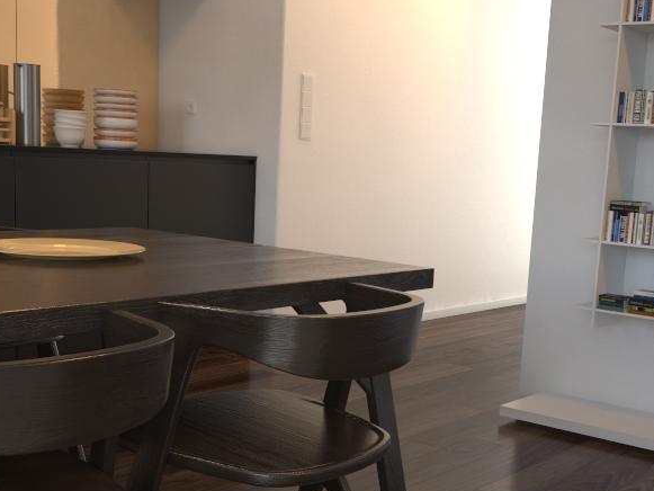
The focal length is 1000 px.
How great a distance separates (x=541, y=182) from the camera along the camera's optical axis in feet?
12.5

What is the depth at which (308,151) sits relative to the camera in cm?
483

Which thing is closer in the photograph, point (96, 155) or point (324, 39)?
point (96, 155)

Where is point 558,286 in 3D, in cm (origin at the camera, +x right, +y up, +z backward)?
(89, -16, -376)

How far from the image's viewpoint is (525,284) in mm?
6594

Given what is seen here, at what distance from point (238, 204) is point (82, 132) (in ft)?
2.47

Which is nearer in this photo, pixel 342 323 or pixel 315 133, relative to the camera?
pixel 342 323

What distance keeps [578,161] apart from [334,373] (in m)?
2.31

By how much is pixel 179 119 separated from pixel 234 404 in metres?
3.24

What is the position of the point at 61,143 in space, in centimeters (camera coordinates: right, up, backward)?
(-118, 45, -457)

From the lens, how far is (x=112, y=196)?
4151 mm

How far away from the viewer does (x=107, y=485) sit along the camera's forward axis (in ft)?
5.11

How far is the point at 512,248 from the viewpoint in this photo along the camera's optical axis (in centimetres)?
642

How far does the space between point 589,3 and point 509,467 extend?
1.73 meters

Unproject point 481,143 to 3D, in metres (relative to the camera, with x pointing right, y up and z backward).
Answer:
(0.92, 0.61, -5.99)

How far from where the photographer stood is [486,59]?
5.94 m

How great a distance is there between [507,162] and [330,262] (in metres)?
4.13

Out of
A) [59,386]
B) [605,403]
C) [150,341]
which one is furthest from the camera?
[605,403]

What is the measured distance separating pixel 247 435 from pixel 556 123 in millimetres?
2292

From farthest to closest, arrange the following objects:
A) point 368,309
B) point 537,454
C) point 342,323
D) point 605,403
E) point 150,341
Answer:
point 605,403
point 537,454
point 368,309
point 342,323
point 150,341

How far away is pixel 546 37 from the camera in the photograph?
6459 mm

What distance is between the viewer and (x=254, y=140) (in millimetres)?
4768

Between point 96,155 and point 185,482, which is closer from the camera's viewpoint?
point 185,482
